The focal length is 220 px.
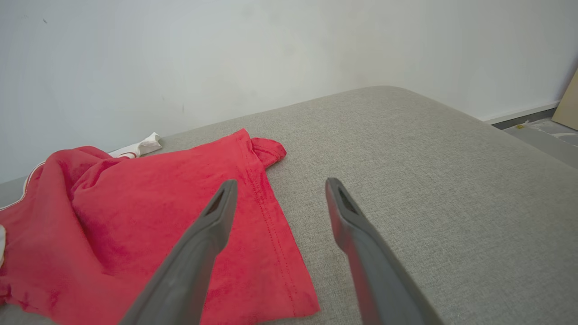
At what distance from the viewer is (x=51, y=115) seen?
1.658 ft

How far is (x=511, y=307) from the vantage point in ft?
0.401

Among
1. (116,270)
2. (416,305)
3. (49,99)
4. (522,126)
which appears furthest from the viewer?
(522,126)

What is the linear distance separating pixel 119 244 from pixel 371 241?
0.215 metres

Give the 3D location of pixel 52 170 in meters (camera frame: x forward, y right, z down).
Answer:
(0.277, -0.314, -0.011)

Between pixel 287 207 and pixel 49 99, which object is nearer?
pixel 287 207

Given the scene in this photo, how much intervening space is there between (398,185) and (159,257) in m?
0.221

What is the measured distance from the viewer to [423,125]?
0.287m

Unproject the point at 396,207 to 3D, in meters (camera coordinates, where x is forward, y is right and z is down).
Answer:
(0.188, 0.091, 0.025)

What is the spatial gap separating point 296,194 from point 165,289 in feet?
0.538

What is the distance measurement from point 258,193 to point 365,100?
0.290 m

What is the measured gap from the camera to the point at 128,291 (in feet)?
0.513

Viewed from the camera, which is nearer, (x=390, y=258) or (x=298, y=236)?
(x=390, y=258)

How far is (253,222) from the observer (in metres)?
0.190

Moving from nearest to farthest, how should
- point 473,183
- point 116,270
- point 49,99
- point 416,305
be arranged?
1. point 416,305
2. point 116,270
3. point 473,183
4. point 49,99

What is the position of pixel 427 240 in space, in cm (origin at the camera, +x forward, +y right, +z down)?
(16.3, 10.3, 4.6)

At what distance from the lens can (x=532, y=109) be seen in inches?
28.98

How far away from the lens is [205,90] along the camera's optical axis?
1.775ft

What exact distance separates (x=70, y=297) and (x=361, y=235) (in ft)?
0.726

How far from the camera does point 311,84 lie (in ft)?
1.894

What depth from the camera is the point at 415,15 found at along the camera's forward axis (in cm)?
52.9

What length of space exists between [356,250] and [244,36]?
1.841 ft
